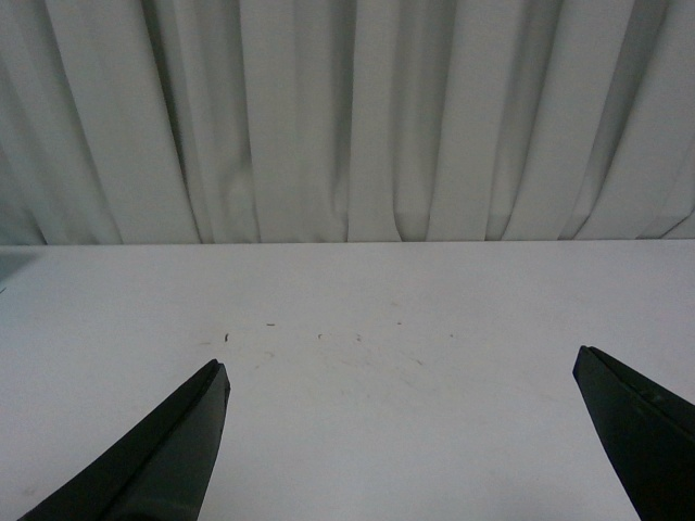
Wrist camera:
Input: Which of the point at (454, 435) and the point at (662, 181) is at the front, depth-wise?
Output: point at (454, 435)
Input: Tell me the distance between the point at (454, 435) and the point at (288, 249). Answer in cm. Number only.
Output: 38
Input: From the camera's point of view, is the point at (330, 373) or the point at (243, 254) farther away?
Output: point at (243, 254)
